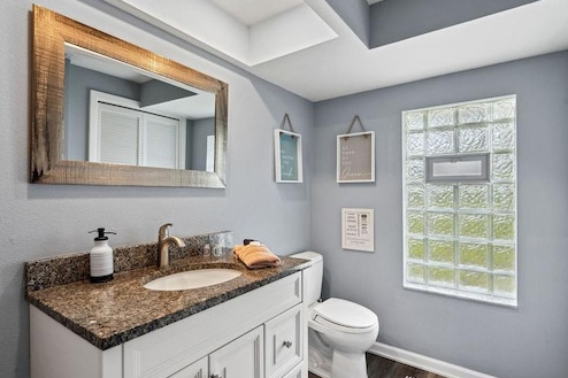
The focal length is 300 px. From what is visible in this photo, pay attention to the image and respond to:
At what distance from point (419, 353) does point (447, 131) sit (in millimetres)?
1626

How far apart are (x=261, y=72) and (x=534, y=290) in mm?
2213

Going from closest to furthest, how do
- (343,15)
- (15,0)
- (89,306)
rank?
1. (89,306)
2. (15,0)
3. (343,15)

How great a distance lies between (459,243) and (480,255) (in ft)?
0.47

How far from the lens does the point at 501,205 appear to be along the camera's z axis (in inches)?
75.5

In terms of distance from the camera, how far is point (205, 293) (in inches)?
40.6

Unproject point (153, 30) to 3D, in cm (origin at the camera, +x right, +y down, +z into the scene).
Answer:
(-65, -78, 149)

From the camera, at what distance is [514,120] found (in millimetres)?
1877

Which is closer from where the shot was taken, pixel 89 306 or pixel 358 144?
pixel 89 306

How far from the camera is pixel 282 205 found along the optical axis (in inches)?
92.0

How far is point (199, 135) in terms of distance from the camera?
1.70m

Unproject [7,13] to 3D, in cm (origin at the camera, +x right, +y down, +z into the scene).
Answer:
(-98, -62, 107)

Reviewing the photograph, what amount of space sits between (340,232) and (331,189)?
0.39m

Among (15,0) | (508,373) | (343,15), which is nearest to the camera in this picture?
(15,0)

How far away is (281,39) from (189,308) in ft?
5.16

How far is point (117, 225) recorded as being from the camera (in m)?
1.35

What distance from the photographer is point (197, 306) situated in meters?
0.94

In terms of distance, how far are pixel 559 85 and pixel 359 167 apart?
129 centimetres

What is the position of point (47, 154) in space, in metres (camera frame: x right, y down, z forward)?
(-0.90, -0.13, 1.13)

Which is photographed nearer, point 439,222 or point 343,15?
point 343,15

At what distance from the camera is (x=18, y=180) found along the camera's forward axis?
1079mm

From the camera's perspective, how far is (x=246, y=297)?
115cm

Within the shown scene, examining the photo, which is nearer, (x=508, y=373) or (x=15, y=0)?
(x=15, y=0)
